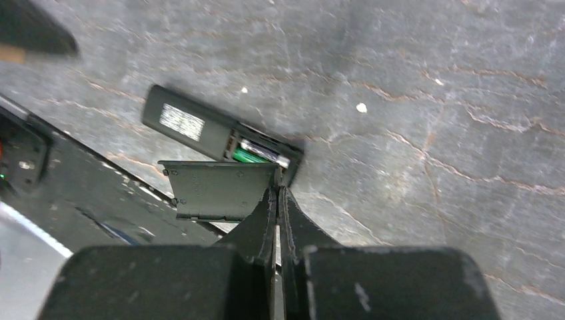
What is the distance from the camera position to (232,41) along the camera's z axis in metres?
0.245

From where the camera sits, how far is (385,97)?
0.701 ft

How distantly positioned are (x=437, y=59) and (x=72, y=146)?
0.357 meters

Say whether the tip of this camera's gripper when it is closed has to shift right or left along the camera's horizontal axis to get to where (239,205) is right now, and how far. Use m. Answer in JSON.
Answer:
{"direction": "left", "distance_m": 0.021}

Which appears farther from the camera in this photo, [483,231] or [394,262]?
[483,231]

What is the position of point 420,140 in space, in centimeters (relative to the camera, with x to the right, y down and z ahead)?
(10.2, -1.5, 21.0)

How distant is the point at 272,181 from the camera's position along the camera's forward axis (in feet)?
0.469

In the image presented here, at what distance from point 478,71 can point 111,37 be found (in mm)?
320

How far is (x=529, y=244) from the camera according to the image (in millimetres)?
196

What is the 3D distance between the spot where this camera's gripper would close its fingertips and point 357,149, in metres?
0.099

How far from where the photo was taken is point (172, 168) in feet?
0.490

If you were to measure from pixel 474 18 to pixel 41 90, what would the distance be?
415 millimetres

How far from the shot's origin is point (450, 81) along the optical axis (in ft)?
0.657

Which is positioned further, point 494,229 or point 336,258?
point 494,229

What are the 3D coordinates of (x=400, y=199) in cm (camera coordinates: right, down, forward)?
(9.1, 2.9, 21.8)

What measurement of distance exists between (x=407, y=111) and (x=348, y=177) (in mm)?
66

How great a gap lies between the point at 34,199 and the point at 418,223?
0.403 meters

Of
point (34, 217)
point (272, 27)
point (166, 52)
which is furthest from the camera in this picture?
point (34, 217)

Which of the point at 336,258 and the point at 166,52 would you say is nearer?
the point at 336,258

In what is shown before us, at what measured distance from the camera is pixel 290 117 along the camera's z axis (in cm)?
23.7

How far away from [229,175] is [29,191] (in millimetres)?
320

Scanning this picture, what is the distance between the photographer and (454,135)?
203mm

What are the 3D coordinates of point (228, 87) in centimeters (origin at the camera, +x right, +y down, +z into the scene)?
(-4.5, -6.4, 25.0)

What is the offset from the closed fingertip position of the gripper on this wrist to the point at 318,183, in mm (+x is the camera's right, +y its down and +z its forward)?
(32, 2, 86)

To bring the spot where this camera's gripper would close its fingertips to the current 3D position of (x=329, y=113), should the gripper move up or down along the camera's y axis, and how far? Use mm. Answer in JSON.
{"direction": "up", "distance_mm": 55}

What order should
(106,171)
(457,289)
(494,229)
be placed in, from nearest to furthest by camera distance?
(457,289), (494,229), (106,171)

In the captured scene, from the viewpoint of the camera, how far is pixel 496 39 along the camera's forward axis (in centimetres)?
19.0
